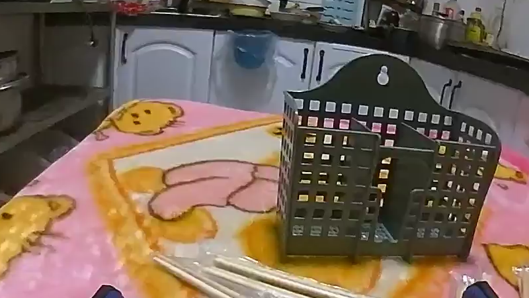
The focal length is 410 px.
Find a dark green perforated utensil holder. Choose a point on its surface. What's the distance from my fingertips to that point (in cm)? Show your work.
Where the fingertips would meet: at (285, 287), depth ≈ 13.1 cm
Dark green perforated utensil holder: at (377, 170), depth ≈ 31.9 cm
Ahead = object depth − fingertip depth = 31.9 − 13.1 = 18.8 cm
Right of the fingertips ≈ 7.2 cm
Down from the fingertips ≈ -4.3 cm
Distance = √(ahead² + right² + down²) = √(18.8² + 7.2² + (-4.3)²) = 20.6 cm
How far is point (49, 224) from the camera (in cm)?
31.3
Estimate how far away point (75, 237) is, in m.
0.304
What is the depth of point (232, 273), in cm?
28.5
